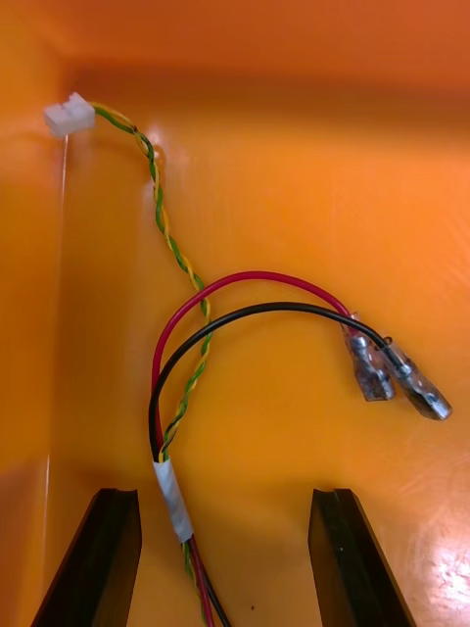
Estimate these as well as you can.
So how far away from us is point (199, 224) in this picture? A rough figure will do.

Around 10 cm.

How far does point (334, 109) lie from the point of view of this shot? A rough figure will do.

Around 9 cm.

I'd like the distance from the camera to point (22, 283). A rough figure will do.

Around 9 cm.

Distance of point (300, 28) from the lens? A rough figure will do.

Around 7 cm.

From the camera, how far is point (19, 359)? A rough figure will do.

Around 10 cm.

Find the depth of point (452, 418). A rough figure will do.

Around 9 cm.

I want to know how far point (19, 359) is from point (334, 109). A rough figure will do.

Around 10 cm.

